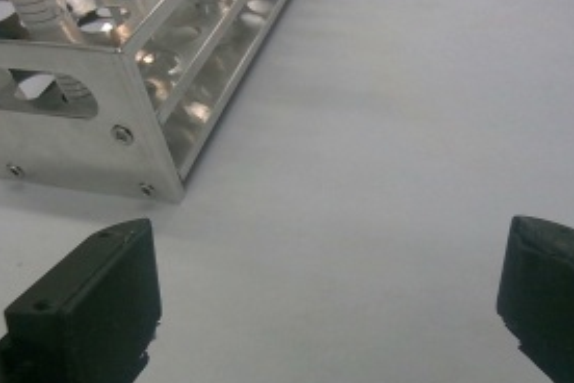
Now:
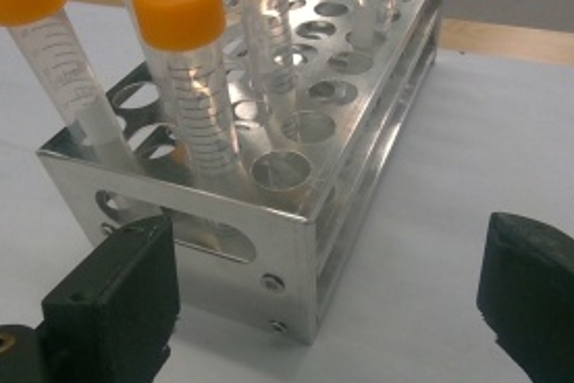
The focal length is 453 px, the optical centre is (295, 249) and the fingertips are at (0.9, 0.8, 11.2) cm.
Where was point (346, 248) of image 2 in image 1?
[210, 121]
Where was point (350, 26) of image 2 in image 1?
out of view
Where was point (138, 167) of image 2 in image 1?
out of view
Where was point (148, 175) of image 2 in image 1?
out of view
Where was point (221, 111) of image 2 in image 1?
out of view
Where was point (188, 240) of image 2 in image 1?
[40, 107]
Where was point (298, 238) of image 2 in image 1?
[120, 71]
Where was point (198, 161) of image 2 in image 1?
[26, 15]
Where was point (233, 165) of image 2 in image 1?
[62, 20]
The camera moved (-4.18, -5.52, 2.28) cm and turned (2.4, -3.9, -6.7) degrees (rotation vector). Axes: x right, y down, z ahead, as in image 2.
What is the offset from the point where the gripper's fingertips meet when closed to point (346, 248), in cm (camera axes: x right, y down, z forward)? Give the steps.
In image 1: (210, 121)
Lens distortion: small
Without the rotation = (210, 121) rotated by (-2.4, 3.9, 6.7) degrees = (256, 135)
Disparity in y = 135 − 248 = -113 px
Pixels from centre = 135 − 249 = -114 px
Depth = (focal length × move down − pixels from centre × move ahead) / disparity = (453 × (-5.52) − (-114) × 2.28) / (-113) = (-2500.56 − (-259.92)) / (-113) = -2240.64 / (-113) = 19.8 cm
Right of the camera = (x − centre x) × depth / focal length = (346 − 295) × 19.8 / 453 = 2.2 cm
Down from the camera = (y − centre y) × depth / focal length = (248 − 249) × 19.8 / 453 = 0.0 cm
From the fingertips = (right, down, depth) − fingertips = (2.2, 0.0, 19.8) − (0.9, 0.8, 11.2) = (1.3, -0.8, 8.6) cm
Between the fingers? no
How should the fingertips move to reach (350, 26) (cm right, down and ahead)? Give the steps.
In image 1: out of view, so can't triangulate
Estimated depth ≈ 20.1 cm
Right of the camera = (x − centre x) × depth / focal length = (350 − 295) × 20.1 / 453 = 2.4 cm
Down from the camera = (y − centre y) × depth / focal length = (26 − 249) × 20.1 / 453 = -9.9 cm
From the fingertips = (right, down, depth) − fingertips = (2.4, -9.9, 20.1) − (0.9, 0.8, 11.2) = (1.5, -10.7, 8.9) cm
Between the fingers? no
